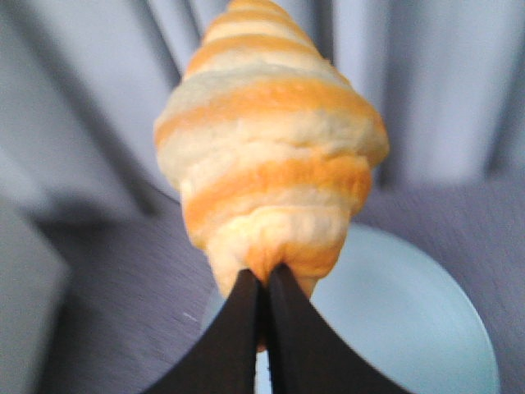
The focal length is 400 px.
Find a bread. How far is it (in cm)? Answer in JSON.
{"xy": [268, 143], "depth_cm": 11.4}
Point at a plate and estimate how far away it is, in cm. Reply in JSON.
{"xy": [389, 300], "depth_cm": 33.1}
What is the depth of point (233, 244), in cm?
11.0
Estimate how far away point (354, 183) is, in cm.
12.2
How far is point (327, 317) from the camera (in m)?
0.329
